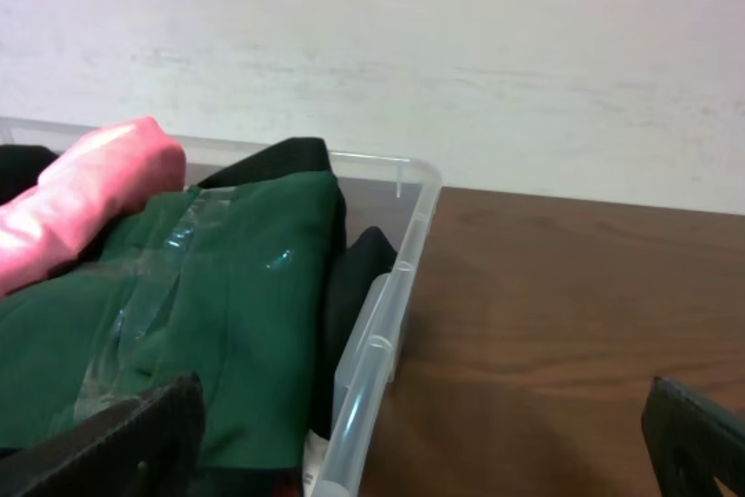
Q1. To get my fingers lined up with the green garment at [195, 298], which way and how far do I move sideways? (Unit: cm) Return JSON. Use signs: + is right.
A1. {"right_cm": -9.4}

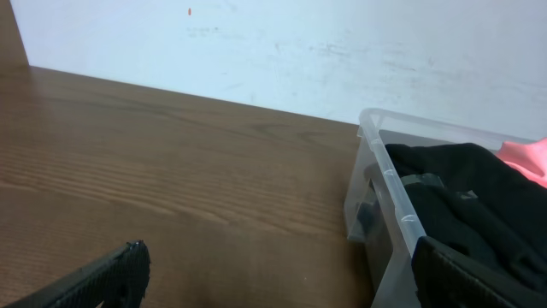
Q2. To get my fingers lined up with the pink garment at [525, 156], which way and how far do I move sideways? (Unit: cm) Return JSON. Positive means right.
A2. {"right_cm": 25.7}

